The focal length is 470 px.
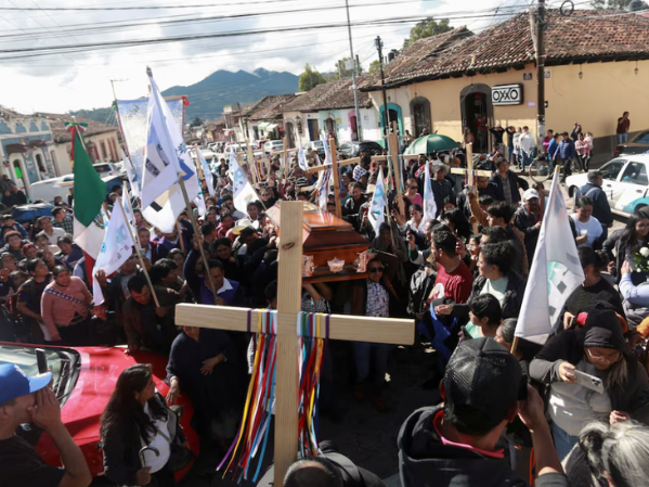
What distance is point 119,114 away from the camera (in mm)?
5860

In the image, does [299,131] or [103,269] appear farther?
[299,131]

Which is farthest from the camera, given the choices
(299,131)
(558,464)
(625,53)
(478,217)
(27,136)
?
(299,131)

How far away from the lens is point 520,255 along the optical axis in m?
4.18

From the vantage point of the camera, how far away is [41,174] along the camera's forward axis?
33.5 metres

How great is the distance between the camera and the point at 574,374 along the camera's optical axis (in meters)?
2.23

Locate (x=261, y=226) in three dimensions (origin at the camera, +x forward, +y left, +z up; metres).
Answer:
(7.01, 0.94, 0.26)

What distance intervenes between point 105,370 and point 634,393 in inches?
139

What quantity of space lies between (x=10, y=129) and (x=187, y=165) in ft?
105

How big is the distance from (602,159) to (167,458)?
1946 cm

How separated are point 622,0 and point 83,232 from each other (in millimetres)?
52598

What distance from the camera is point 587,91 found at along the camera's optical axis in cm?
1774

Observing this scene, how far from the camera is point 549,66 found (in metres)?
17.0

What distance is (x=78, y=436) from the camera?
9.77ft

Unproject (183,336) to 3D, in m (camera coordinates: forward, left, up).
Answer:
(3.56, 1.07, -0.71)

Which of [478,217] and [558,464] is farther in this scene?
[478,217]

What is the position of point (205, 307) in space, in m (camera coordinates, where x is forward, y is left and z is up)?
(2.00, 0.51, -0.27)

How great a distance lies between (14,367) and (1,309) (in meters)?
3.94

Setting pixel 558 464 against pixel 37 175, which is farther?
pixel 37 175

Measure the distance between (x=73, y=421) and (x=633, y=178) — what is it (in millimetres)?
10160

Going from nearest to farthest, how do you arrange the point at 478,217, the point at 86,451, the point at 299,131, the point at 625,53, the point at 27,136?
the point at 86,451 → the point at 478,217 → the point at 625,53 → the point at 27,136 → the point at 299,131

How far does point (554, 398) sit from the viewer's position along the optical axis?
2537 mm

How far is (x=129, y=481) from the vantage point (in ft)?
8.54
